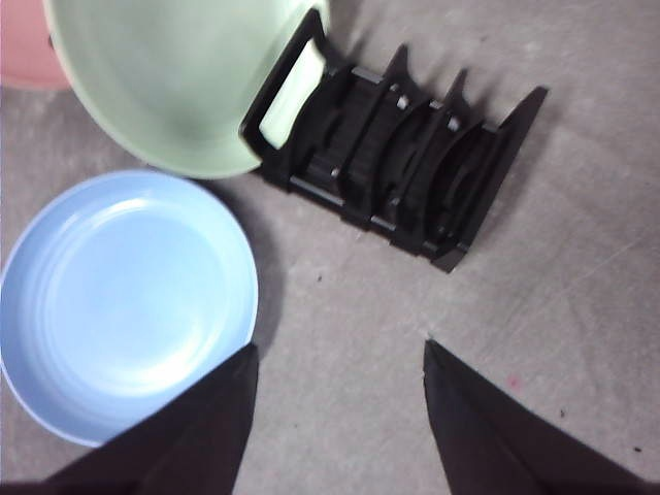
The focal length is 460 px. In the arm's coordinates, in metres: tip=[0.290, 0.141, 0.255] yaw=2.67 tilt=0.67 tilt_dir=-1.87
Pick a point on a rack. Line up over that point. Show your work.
Rack: at (411, 175)
Going straight down, the gripper lands at: (378, 374)
Offset right in the picture ≈ 0.026 m
Offset up in the picture ≈ 0.119 m
Picture right, in the arm's axes = (cos(yaw), sin(yaw)) = (cos(2.67), sin(2.67)) = (-0.891, 0.454)
Picture up, in the arm's axes = (-sin(yaw), cos(yaw)) = (-0.454, -0.891)
Move = offset right * picture right + offset up * picture up = 0.026 * (-0.891, 0.454) + 0.119 * (-0.454, -0.891) = (-0.077, -0.094) m
Goal = tip + move = (0.290, 0.141) + (-0.077, -0.094) = (0.213, 0.047) m
Length of the move = sqrt((-0.077)^2 + (-0.094)^2) = 0.122 m
Lined up to begin with (within 0.02 m)? 0.122 >= 0.02, so no
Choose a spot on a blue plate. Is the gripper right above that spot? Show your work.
Blue plate: at (124, 299)
Going straight down, the gripper lands at: (378, 374)
Offset right in the picture ≈ -0.195 m
Offset up in the picture ≈ 0.054 m
Picture right, in the arm's axes = (cos(yaw), sin(yaw)) = (cos(2.67), sin(2.67)) = (-0.891, 0.454)
Picture up, in the arm's axes = (-sin(yaw), cos(yaw)) = (-0.454, -0.891)
Move = offset right * picture right + offset up * picture up = -0.195 * (-0.891, 0.454) + 0.054 * (-0.454, -0.891) = (0.149, -0.137) m
Goal = tip + move = (0.290, 0.141) + (0.149, -0.137) = (0.439, 0.004) m
Length of the move = sqrt(0.149^2 + (-0.137)^2) = 0.202 m
Lined up (within 0.02 m)? 0.202 >= 0.02, so no
